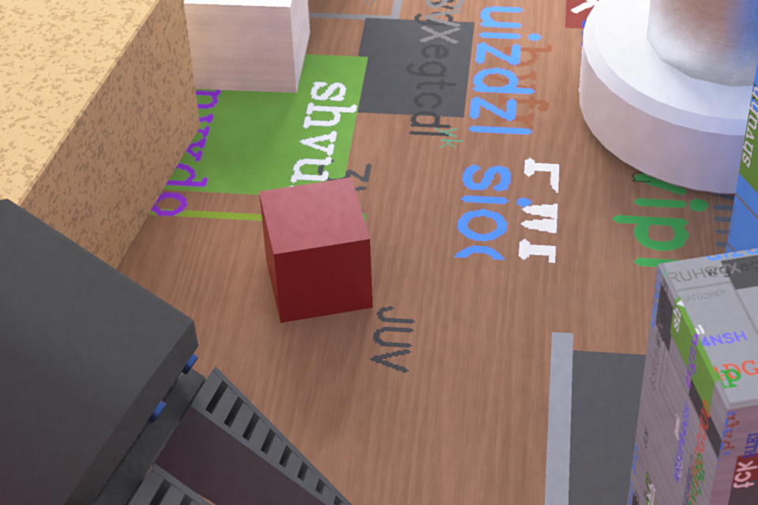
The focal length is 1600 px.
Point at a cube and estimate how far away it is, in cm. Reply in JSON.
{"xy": [317, 249], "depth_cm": 52.4}
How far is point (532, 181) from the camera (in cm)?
59.4
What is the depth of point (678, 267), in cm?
30.6
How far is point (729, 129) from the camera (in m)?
0.562
